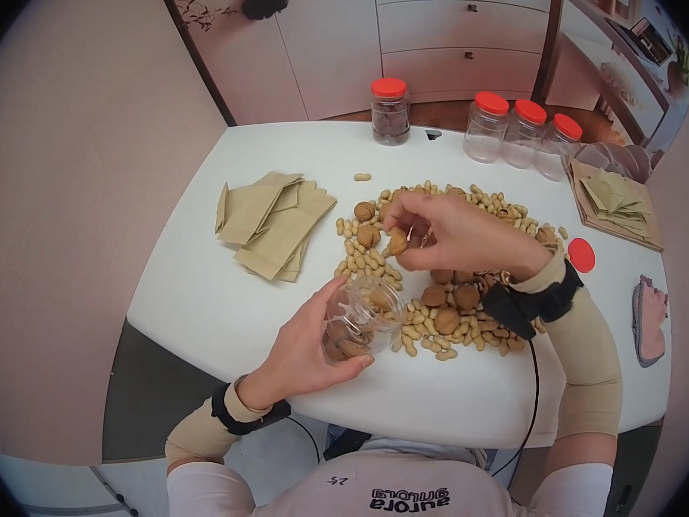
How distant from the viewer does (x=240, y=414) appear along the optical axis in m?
0.231

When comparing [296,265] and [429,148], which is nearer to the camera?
[296,265]

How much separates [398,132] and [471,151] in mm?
148

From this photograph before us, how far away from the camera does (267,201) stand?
1.447 ft

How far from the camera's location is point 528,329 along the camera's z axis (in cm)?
21.4

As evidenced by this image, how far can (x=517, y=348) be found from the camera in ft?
0.926

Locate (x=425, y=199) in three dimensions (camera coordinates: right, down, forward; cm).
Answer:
(7.0, -5.1, 21.9)

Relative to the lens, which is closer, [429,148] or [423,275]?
[423,275]

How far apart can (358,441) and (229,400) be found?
0.814 feet

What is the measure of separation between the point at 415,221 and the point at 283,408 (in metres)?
0.281

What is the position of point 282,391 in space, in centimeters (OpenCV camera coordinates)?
(-6.3, 13.6, 24.1)

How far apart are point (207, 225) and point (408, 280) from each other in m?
0.368

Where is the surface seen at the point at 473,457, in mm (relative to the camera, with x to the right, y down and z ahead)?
(224, 341, 317)

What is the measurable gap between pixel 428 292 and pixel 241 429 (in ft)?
0.954

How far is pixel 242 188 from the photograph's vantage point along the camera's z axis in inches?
18.80

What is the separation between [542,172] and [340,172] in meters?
0.419

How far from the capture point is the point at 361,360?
23.9 cm

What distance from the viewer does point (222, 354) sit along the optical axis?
1.149 feet

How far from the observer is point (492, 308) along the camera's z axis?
0.226 m

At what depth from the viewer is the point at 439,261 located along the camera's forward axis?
8.50 inches
